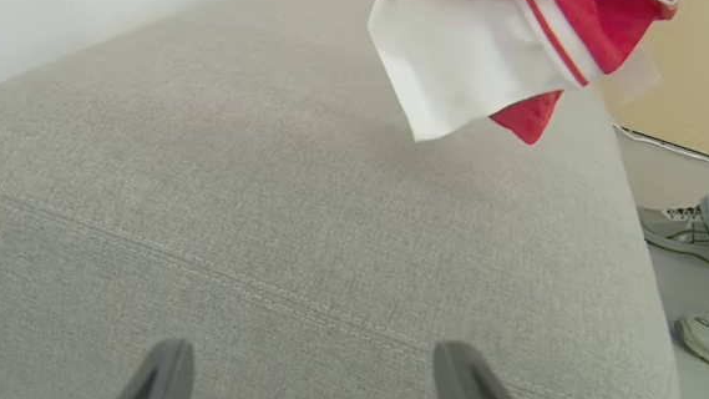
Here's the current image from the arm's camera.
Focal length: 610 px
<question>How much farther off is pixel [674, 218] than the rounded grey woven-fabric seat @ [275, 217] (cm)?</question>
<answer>91 centimetres behind.</answer>
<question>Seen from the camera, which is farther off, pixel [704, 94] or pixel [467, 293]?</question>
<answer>The farther one is pixel [704, 94].</answer>
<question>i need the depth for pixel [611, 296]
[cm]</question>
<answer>It's about 38 centimetres away.</answer>
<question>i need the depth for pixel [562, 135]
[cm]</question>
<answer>Close to 57 centimetres.</answer>
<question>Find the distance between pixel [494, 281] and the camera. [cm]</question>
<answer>Around 36 centimetres.</answer>
